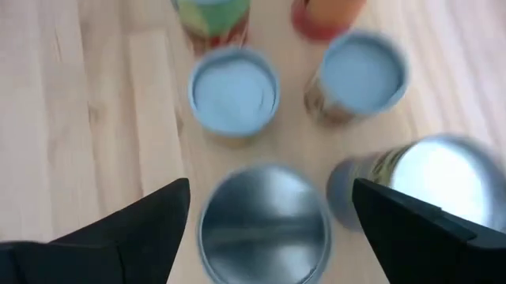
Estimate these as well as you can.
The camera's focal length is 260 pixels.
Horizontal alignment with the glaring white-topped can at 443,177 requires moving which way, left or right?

That's right.

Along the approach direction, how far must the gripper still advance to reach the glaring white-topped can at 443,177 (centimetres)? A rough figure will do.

Roughly 2 cm.

